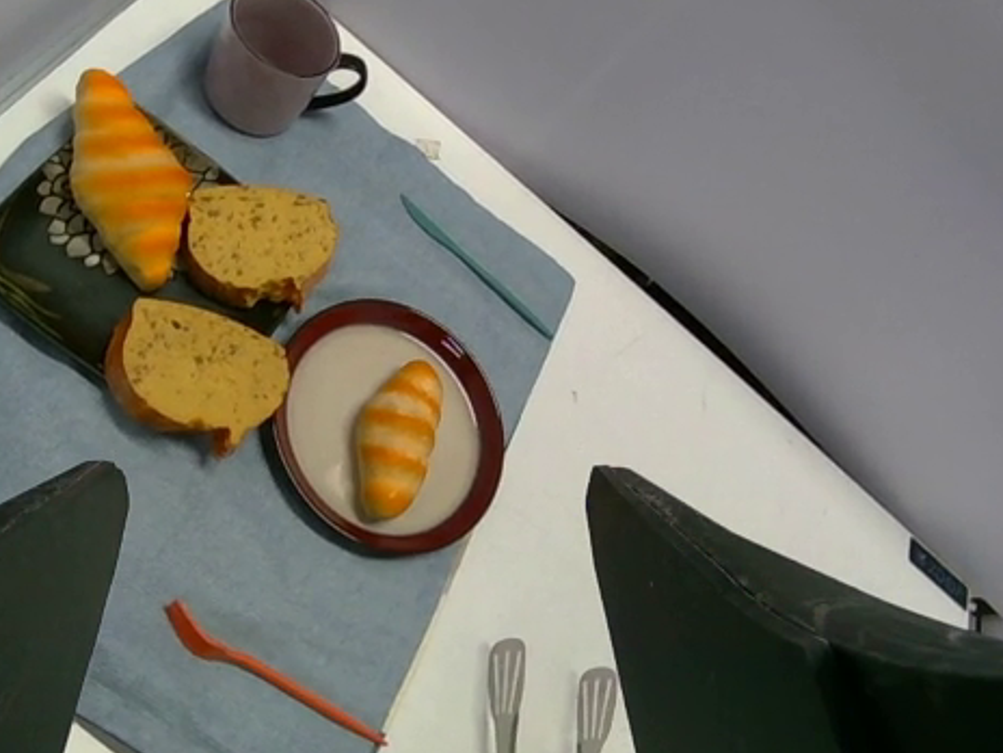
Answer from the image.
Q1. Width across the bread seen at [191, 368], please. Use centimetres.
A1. 11.6 centimetres

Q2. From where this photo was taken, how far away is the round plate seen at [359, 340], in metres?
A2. 0.675 metres

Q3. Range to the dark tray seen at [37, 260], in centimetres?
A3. 56.4 centimetres

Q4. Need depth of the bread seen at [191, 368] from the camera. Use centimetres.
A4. 55.6 centimetres

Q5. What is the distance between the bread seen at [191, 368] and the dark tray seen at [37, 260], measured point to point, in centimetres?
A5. 12.8 centimetres

